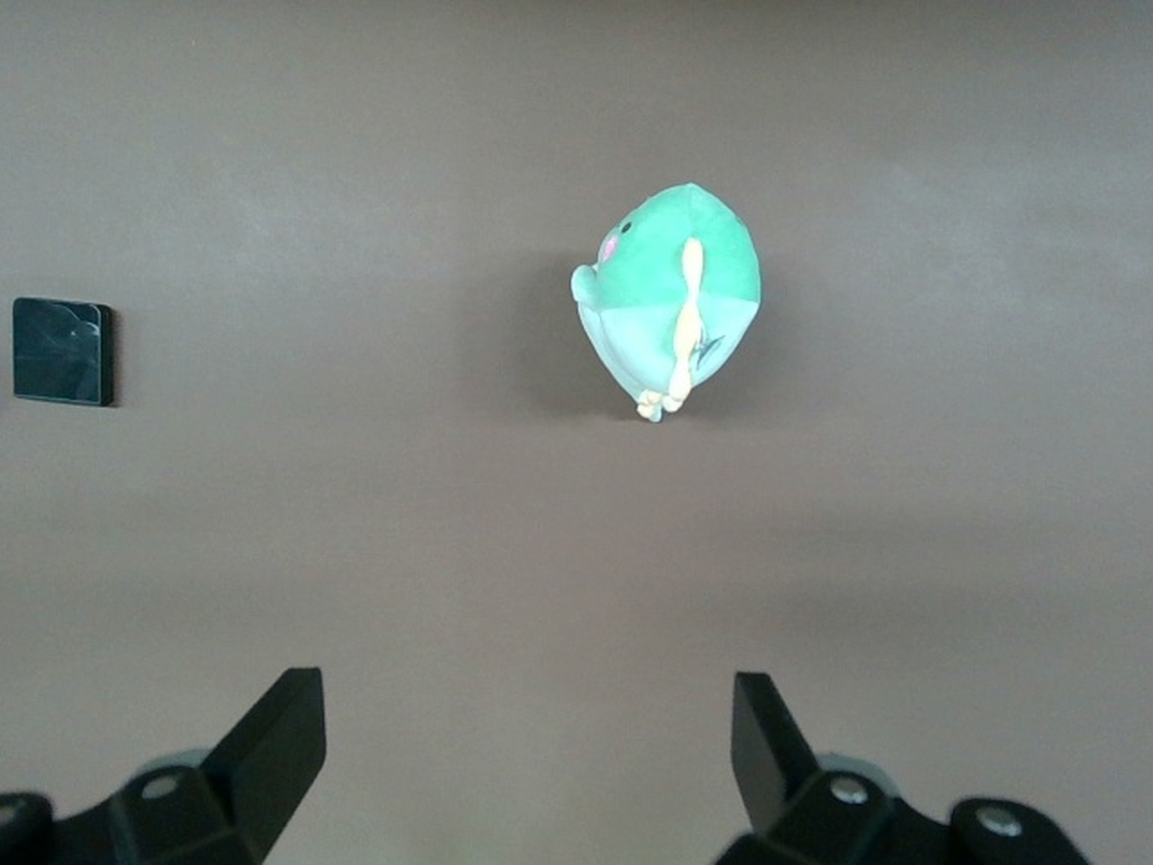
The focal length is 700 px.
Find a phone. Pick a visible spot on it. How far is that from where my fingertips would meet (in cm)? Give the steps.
Where the fingertips would meet: at (535, 689), depth ≈ 16.4 cm
Phone: at (63, 352), depth ≈ 57.1 cm
Ahead = object depth − fingertip depth = 57.1 − 16.4 = 40.7 cm
Right of the fingertips ≈ -41.7 cm
Down from the fingertips ≈ -12.8 cm
Total distance = √(ahead² + right² + down²) = √(40.7² + (-41.7)² + (-12.8)²) = 59.7 cm
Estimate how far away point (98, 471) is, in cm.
60.0
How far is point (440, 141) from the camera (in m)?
0.565
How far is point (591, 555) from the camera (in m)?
0.613
